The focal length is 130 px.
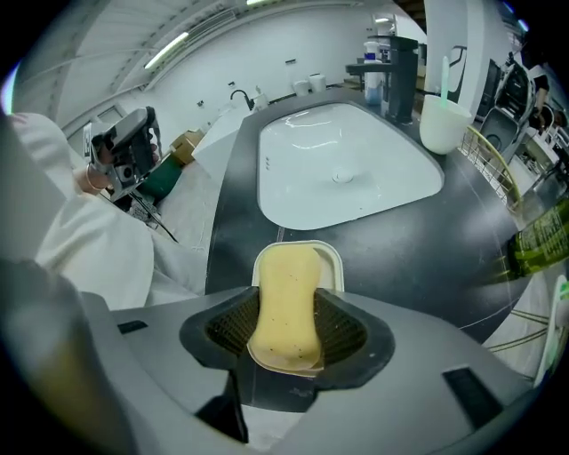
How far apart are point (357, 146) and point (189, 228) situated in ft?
6.75

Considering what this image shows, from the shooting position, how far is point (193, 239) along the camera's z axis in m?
1.51

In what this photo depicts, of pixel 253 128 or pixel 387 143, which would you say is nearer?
pixel 387 143

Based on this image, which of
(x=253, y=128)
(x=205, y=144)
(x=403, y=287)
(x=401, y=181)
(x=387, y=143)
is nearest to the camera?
(x=403, y=287)

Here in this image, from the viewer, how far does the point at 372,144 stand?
229 mm

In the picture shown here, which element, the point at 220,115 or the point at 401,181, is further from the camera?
the point at 220,115

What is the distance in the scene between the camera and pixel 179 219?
1841 mm

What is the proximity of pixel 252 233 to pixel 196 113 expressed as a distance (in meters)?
5.37

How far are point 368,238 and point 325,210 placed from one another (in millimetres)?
65

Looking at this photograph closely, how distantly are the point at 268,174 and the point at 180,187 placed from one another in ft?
10.54

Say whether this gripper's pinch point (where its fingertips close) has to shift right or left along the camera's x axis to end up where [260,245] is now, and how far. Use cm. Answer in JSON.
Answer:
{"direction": "left", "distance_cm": 2.8}

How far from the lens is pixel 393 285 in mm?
108

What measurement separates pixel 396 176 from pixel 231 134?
140.7cm

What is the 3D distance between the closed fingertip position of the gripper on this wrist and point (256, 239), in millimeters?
87

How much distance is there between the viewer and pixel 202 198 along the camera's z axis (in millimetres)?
1861

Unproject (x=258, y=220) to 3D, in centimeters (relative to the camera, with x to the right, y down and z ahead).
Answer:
(-4.2, -0.4, 19.6)

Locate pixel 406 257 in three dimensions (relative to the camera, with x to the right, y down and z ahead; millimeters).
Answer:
(132, 37, 116)

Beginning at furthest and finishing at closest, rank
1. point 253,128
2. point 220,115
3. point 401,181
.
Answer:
point 220,115
point 253,128
point 401,181

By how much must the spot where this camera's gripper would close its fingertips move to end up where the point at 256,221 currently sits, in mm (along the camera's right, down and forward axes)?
(-37, -56, 90)

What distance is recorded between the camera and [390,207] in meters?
0.15

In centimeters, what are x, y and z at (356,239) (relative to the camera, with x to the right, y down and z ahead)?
(8.0, 1.8, 14.2)

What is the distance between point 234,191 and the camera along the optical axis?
25.3cm

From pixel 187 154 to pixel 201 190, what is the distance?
71.53 inches

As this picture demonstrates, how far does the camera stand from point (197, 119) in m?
3.25

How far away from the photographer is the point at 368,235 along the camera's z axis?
14.0 centimetres

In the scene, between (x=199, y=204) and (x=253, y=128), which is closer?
(x=253, y=128)
